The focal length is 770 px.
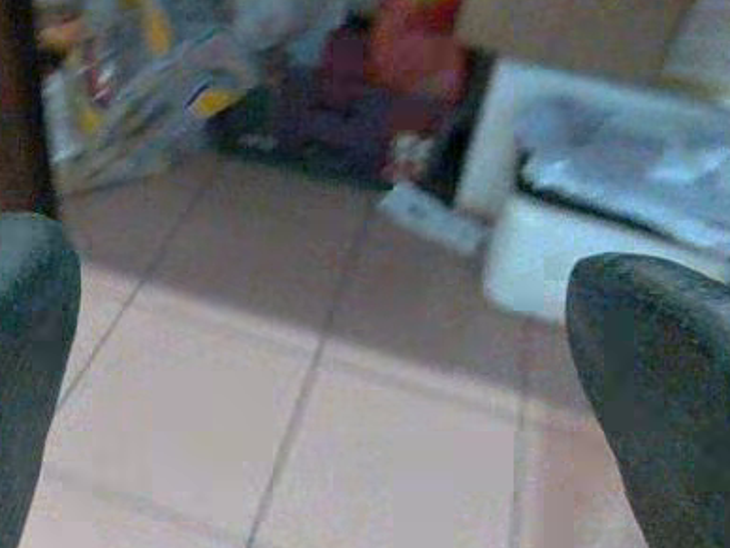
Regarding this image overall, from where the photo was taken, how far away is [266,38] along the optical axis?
1187 mm

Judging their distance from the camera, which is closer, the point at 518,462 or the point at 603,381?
the point at 603,381

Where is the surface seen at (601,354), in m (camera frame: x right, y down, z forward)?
(0.029, 0.010, 0.100)

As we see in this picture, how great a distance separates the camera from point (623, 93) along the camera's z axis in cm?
110.1

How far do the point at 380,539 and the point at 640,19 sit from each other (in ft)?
2.48

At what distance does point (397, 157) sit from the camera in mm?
1268

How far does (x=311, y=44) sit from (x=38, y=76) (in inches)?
19.33

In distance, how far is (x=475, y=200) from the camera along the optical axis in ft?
4.17

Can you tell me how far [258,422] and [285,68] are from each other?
1.883 ft

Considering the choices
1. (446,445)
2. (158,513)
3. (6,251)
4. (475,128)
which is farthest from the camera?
(475,128)

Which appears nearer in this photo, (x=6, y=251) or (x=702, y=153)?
(x=6, y=251)

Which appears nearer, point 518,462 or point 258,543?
point 258,543

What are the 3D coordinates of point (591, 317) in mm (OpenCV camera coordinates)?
(29, 5, 103)

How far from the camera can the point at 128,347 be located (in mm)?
979

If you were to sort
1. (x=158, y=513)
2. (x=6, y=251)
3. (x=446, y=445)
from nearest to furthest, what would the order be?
(x=6, y=251), (x=158, y=513), (x=446, y=445)

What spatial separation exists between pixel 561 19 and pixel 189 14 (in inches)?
21.14

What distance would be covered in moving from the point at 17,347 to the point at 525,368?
3.438 feet

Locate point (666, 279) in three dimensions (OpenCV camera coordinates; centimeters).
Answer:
(3.4, 0.0, 9.2)

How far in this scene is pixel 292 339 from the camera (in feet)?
3.42

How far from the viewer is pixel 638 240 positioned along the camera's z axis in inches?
39.41

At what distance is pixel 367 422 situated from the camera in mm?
974

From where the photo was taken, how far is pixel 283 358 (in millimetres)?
1016

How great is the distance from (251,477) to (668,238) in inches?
22.89
